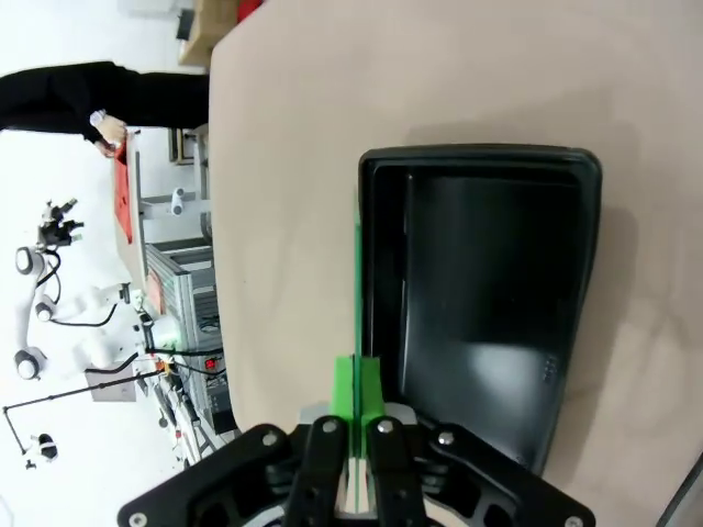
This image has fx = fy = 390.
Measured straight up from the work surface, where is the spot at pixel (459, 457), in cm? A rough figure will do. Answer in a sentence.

Measured up from the work surface, the spot at pixel (459, 457) is at 11 cm.

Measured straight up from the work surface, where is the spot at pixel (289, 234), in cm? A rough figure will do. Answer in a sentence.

Relative to the work surface, the height of the spot at pixel (289, 234) is 0 cm.

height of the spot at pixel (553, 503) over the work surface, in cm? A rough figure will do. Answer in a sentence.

Measured up from the work surface, the spot at pixel (553, 503) is at 11 cm.

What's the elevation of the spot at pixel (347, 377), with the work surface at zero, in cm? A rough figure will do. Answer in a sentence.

Relative to the work surface, the height of the spot at pixel (347, 377) is 11 cm.

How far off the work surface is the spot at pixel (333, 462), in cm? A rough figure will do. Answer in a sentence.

Measured up from the work surface, the spot at pixel (333, 462) is at 14 cm.

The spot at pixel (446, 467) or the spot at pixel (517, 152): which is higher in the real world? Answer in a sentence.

The one that's higher is the spot at pixel (446, 467).

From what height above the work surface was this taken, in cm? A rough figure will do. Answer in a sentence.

The lens's height over the work surface is 18 cm.

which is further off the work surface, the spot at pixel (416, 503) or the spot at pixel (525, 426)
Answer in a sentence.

Of the spot at pixel (416, 503) and the spot at pixel (525, 426), the spot at pixel (416, 503) is higher.

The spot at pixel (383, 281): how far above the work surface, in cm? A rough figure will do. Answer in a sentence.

Relative to the work surface, the height of the spot at pixel (383, 281) is 2 cm.

